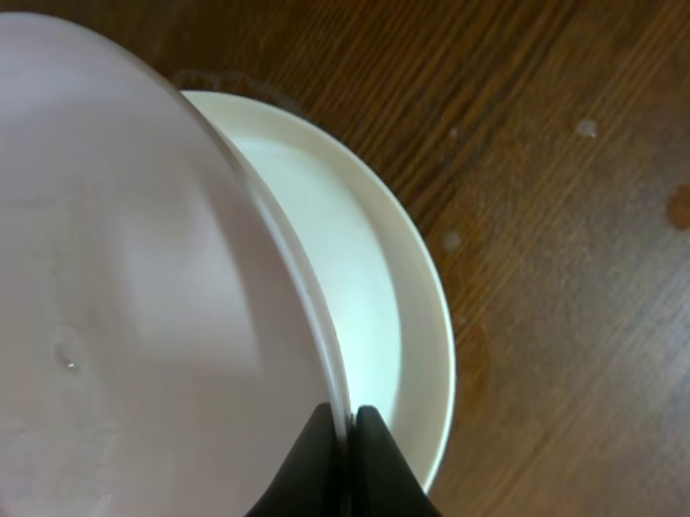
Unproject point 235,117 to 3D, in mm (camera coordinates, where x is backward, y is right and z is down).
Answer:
(-162, -38, -49)

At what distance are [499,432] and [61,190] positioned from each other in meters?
0.159

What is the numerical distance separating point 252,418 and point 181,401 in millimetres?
20

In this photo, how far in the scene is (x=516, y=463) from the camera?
16.8 cm

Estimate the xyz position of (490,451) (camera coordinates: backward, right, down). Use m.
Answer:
(-0.170, 0.053, 0.071)

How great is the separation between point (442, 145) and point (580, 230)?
0.058 meters

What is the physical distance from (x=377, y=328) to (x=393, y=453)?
0.094 metres

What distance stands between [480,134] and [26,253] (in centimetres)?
14.9

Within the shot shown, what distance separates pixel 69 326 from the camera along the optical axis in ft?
0.402

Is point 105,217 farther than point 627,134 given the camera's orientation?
No

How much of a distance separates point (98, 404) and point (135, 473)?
2.1 centimetres

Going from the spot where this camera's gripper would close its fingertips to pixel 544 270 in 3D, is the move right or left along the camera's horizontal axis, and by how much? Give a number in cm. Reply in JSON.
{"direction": "right", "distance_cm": 7.2}

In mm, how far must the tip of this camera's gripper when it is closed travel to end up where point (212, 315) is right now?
39

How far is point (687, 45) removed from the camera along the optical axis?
0.522 ft

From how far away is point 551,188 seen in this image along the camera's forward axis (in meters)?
0.167

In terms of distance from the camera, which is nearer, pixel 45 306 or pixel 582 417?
pixel 45 306

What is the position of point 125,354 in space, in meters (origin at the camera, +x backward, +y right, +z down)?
(-0.118, -0.056, 0.024)

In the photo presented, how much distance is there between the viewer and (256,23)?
0.186 meters

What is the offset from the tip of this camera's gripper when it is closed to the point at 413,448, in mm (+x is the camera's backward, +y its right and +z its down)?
(-63, 23, 30)

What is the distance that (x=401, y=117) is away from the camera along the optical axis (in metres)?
0.176

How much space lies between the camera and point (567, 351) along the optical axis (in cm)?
16.6

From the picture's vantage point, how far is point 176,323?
111 mm

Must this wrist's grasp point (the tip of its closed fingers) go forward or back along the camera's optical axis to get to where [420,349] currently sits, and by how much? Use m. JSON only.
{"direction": "forward", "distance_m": 0.063}

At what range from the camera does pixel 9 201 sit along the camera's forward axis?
0.388 ft
